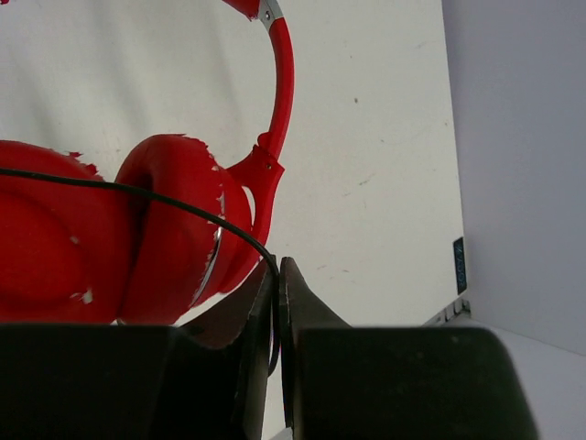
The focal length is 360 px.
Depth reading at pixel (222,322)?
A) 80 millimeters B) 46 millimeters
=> A)
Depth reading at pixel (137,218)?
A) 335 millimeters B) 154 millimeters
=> B)
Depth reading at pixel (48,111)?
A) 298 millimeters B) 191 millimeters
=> A)
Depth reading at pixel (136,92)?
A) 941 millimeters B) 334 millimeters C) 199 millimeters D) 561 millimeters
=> B)
